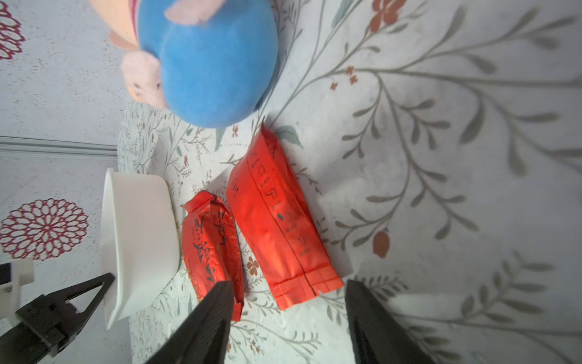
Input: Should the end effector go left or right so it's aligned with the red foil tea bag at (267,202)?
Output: Left
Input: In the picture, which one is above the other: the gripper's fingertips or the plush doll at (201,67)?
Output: The plush doll at (201,67)
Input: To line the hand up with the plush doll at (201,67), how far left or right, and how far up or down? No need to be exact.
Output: Left by 2 inches, then up by 3 inches
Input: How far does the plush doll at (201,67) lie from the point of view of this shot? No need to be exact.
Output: ~4 inches
